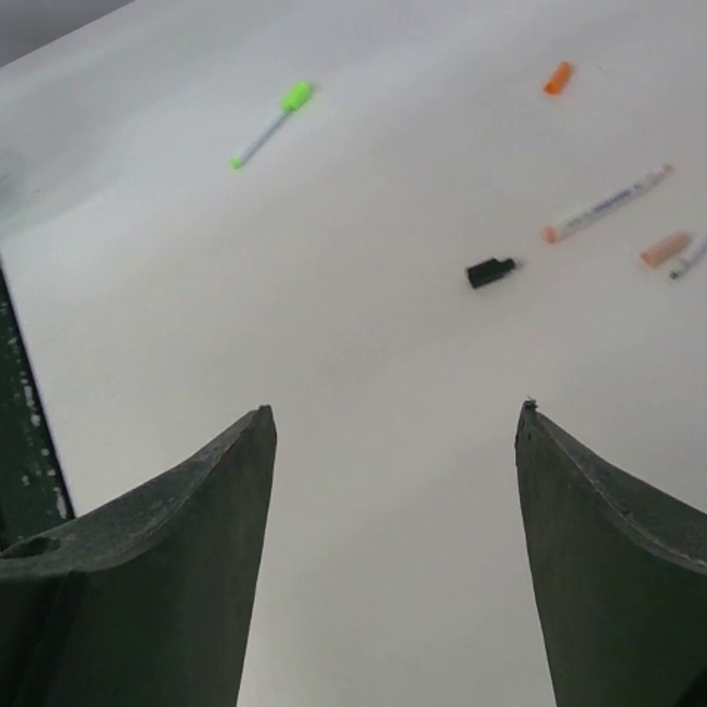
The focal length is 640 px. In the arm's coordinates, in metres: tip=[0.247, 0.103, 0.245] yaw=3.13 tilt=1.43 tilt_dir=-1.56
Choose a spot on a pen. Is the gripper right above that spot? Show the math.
Pen: pixel (556, 231)
Going straight down, the gripper lands at: (466, 599)
Gap right in the picture ~ 0.078 m
Gap up in the picture ~ 0.245 m
Picture right, in the arm's axes = (cos(yaw), sin(yaw)) = (cos(3.13), sin(3.13)) = (-1.000, 0.012)
Picture up, in the arm's axes = (-sin(yaw), cos(yaw)) = (-0.012, -1.000)
Move = gap right * picture right + gap up * picture up = 0.078 * (-1.000, 0.012) + 0.245 * (-0.012, -1.000) = (-0.081, -0.244) m
Goal = tip + move = (0.247, 0.103) + (-0.081, -0.244) = (0.166, -0.141) m
Length of the move = sqrt((-0.081)**2 + (-0.244)**2) = 0.257 m
Lined up (within 0.02 m)? 0.257 >= 0.02, so no
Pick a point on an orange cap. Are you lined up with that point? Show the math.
Orange cap: pixel (672, 243)
Going straight down, the gripper lands at: (466, 599)
Gap right in the picture ~ 0.155 m
Gap up in the picture ~ 0.226 m
Picture right, in the arm's axes = (cos(yaw), sin(yaw)) = (cos(3.13), sin(3.13)) = (-1.000, 0.012)
Picture up, in the arm's axes = (-sin(yaw), cos(yaw)) = (-0.012, -1.000)
Move = gap right * picture right + gap up * picture up = 0.155 * (-1.000, 0.012) + 0.226 * (-0.012, -1.000) = (-0.158, -0.224) m
Goal = tip + move = (0.247, 0.103) + (-0.158, -0.224) = (0.089, -0.121) m
Length of the move = sqrt((-0.158)**2 + (-0.224)**2) = 0.274 m
Lined up (within 0.02 m)? 0.274 >= 0.02, so no
